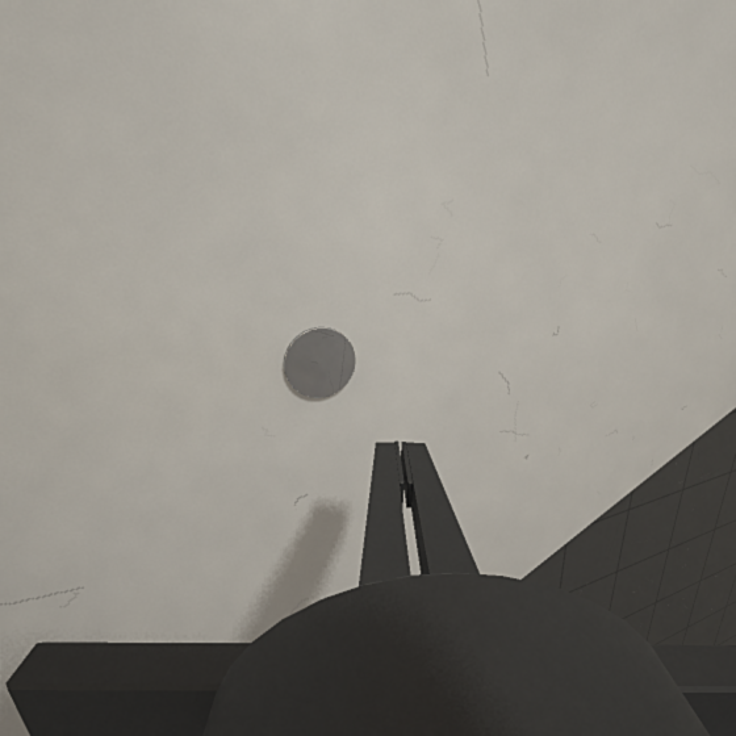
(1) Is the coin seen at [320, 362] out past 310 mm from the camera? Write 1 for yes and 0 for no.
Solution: 0
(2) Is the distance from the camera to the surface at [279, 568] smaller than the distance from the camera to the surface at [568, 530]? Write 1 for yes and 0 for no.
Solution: 1
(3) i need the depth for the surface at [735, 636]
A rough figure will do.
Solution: approximately 348 mm
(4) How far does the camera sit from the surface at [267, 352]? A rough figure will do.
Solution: approximately 131 mm
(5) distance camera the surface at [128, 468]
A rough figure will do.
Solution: approximately 126 mm
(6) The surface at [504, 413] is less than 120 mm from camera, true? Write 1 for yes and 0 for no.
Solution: 0
